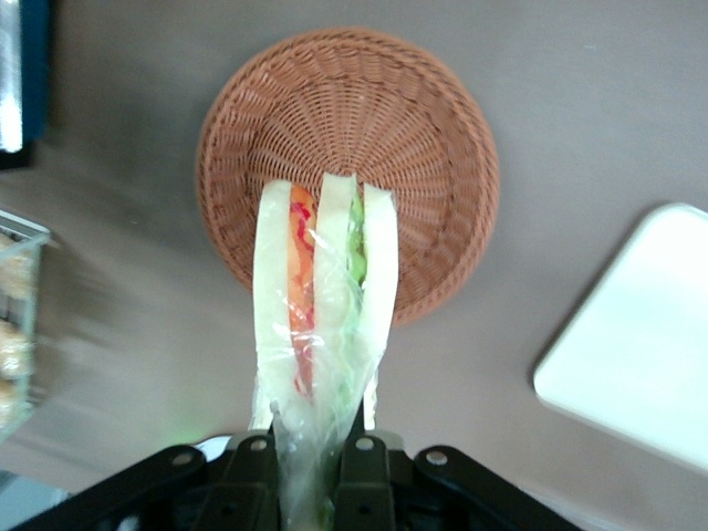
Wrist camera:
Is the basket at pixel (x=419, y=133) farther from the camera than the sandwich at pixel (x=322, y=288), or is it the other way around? The basket.
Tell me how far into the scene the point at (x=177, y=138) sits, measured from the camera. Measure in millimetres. Approximately 466 mm.
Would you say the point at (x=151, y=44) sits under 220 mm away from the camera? No.
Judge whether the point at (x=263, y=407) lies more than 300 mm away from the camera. No.
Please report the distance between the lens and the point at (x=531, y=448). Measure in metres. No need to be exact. Approximately 0.57 m.
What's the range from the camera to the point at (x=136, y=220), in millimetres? Approximately 508 mm.
